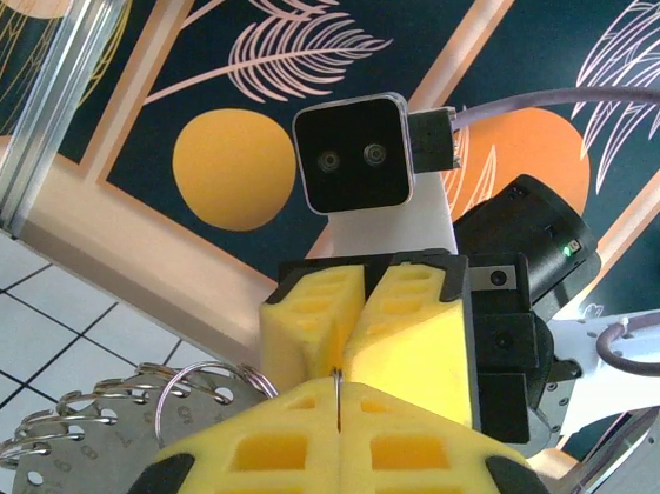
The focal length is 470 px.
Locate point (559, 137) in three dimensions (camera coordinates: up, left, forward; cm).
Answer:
(15.2, -31.7, 63.6)

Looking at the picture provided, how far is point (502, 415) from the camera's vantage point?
162 mm

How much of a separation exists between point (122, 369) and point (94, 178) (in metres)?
0.29

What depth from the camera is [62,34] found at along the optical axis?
0.58m

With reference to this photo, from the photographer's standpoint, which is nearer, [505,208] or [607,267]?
[505,208]

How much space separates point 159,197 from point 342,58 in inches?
12.93

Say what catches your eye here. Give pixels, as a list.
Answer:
- thin ring wire (338, 400)

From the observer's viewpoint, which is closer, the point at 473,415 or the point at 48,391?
the point at 473,415

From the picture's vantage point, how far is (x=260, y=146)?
654 mm

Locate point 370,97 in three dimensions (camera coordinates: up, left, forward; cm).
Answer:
(5.6, -1.5, 17.2)

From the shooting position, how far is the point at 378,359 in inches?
4.09

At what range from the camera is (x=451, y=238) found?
0.19 meters

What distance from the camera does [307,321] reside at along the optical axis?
0.12 metres

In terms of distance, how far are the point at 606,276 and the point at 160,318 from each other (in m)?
0.67

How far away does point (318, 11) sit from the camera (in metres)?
0.60

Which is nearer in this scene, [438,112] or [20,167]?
[438,112]

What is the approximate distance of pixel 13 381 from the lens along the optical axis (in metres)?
0.45

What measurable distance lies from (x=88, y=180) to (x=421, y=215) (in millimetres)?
627
